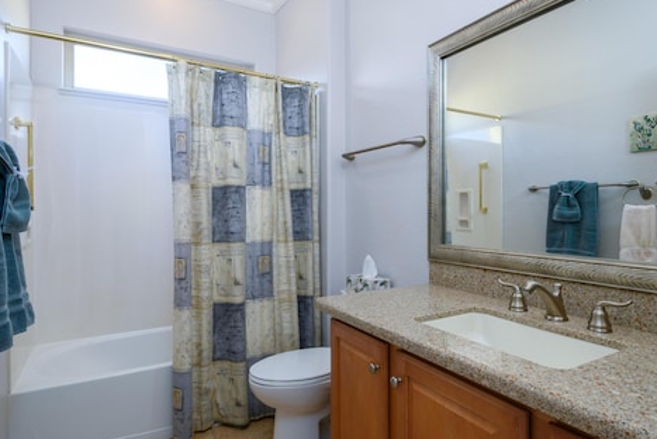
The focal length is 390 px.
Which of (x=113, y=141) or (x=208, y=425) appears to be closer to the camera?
(x=208, y=425)

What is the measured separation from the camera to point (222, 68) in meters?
2.10

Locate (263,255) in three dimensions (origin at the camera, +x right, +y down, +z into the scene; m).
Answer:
(-0.36, 0.20, 2.26)

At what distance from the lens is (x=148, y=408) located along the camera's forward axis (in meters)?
2.10

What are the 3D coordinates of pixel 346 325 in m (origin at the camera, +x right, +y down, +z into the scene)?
(0.07, 0.37, 1.37)

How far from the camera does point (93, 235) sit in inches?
103

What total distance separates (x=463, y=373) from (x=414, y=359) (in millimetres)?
212

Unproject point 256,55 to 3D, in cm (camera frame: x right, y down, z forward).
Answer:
(-55, -128, 301)

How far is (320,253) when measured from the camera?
243 cm

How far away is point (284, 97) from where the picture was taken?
2331mm

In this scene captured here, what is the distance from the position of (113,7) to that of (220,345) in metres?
2.24

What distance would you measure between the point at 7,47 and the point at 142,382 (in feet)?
5.56

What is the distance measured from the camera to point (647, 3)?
97 cm

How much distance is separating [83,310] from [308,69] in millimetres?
2114

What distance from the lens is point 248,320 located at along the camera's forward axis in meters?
2.22

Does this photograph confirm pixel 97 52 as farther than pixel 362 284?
Yes

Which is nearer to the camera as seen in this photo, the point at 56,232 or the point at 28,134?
the point at 28,134

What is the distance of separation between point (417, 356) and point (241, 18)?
282 cm

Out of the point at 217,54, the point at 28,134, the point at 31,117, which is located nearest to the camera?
the point at 28,134

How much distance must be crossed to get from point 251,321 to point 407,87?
150 centimetres

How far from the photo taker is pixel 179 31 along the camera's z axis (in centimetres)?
275

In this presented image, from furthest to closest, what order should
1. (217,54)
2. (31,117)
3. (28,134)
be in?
1. (217,54)
2. (31,117)
3. (28,134)

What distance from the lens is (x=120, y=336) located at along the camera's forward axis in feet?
8.70
